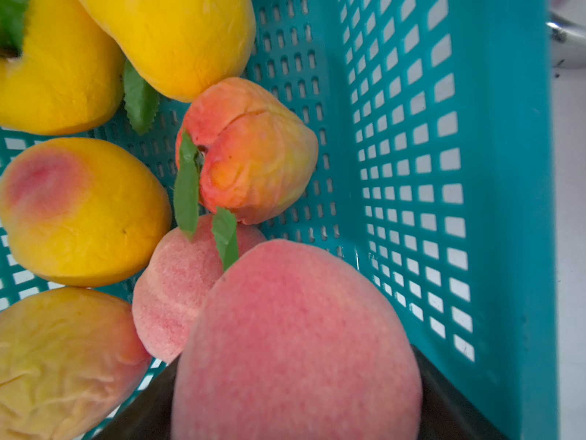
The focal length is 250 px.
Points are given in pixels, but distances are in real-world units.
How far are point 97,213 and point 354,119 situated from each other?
0.469 feet

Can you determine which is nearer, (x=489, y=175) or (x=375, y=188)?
(x=489, y=175)

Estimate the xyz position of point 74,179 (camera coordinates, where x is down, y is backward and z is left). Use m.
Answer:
(-0.017, -0.114, 0.099)

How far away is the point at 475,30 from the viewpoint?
0.070 meters

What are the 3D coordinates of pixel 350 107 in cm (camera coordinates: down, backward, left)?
(-6.5, -15.3, -3.6)

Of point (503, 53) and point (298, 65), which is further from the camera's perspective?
point (298, 65)

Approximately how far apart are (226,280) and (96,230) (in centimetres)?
8.3

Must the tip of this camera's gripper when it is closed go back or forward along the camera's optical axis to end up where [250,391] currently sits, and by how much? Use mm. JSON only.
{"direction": "back", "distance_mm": 37}

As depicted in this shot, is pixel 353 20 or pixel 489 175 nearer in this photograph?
pixel 489 175

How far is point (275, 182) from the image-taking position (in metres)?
0.111

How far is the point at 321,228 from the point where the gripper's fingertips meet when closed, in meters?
0.088

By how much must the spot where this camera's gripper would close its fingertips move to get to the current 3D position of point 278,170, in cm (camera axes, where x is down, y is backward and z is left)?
(-7.1, -1.4, 1.0)

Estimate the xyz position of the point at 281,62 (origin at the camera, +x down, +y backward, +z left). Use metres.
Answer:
(-0.093, -0.157, 0.007)

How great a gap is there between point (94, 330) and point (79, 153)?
78mm

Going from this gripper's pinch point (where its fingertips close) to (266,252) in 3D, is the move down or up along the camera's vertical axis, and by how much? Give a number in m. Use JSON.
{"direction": "up", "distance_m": 0.041}

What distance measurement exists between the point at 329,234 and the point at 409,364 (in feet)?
0.346

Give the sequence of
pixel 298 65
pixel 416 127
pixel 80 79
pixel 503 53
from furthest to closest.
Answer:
pixel 298 65
pixel 80 79
pixel 416 127
pixel 503 53

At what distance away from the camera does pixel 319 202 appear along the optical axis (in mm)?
165

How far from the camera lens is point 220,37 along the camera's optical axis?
112mm

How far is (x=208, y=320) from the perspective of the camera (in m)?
0.068

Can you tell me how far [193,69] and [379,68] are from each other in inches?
3.49

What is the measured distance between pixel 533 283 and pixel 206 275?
0.115 metres

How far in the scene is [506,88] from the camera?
6.6 centimetres

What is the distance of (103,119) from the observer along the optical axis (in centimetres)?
14.2

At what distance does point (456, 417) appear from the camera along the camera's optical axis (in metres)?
0.062

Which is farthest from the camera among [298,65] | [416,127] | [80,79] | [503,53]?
[298,65]

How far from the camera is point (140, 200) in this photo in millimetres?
130
